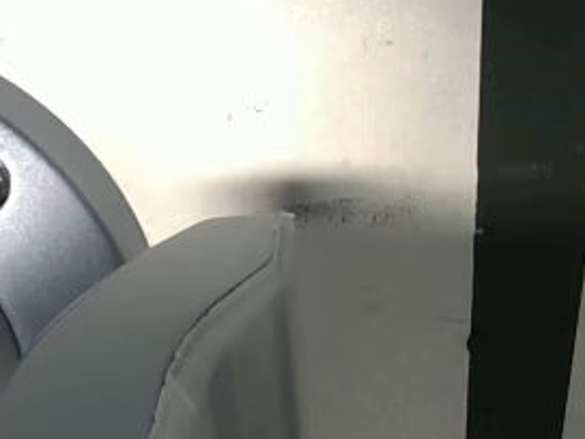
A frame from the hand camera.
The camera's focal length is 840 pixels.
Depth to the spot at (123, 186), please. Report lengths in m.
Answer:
0.166 metres
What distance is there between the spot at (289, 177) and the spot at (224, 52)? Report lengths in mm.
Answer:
25 millimetres
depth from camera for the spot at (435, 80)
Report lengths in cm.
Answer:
14.3 centimetres
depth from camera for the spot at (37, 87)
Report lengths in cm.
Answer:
15.9 centimetres
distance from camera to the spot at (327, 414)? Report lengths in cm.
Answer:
18.5 centimetres
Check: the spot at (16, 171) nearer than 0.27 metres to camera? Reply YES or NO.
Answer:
YES
